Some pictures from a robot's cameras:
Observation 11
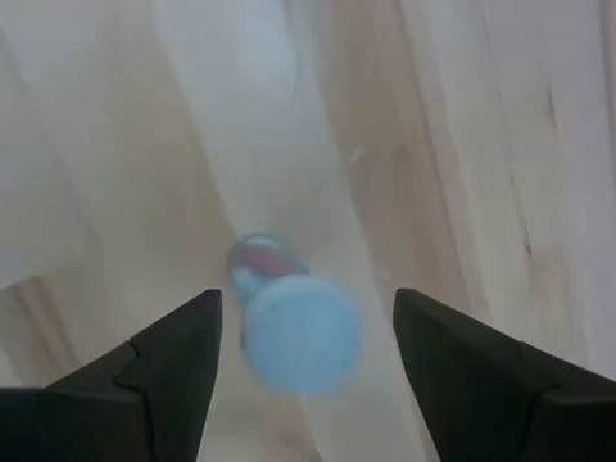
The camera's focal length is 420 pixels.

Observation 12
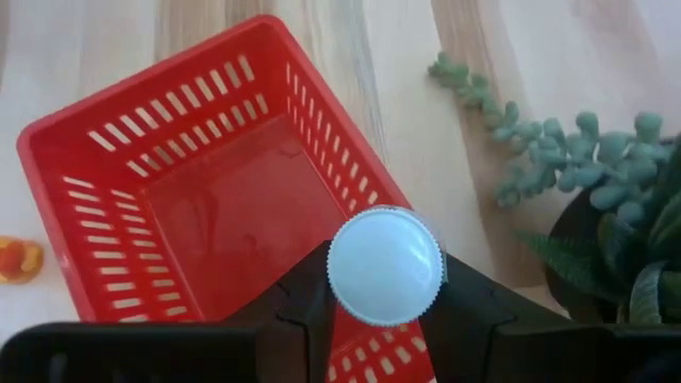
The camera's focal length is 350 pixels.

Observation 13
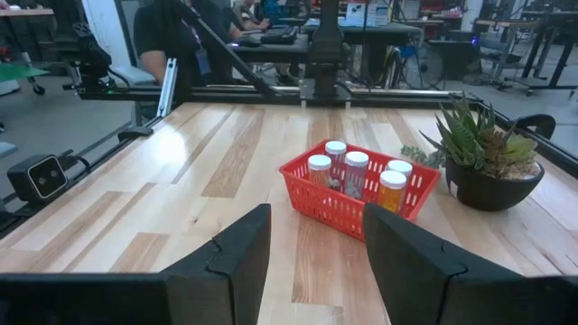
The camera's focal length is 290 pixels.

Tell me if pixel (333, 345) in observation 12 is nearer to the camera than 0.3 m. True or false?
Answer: true
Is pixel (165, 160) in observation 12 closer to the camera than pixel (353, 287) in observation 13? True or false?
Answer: true
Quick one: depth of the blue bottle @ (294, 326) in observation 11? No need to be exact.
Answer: 0.11 m
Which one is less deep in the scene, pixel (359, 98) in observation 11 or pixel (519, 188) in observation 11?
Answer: pixel (359, 98) in observation 11
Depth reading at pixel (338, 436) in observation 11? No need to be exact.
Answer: 0.20 m
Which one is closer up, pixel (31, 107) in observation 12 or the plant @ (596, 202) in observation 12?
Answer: the plant @ (596, 202) in observation 12
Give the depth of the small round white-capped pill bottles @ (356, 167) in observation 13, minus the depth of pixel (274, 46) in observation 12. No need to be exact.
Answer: 0.20 m
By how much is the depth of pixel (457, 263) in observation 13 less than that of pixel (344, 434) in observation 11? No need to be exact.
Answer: 0.14 m
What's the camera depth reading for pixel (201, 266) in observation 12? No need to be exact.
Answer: 0.17 m
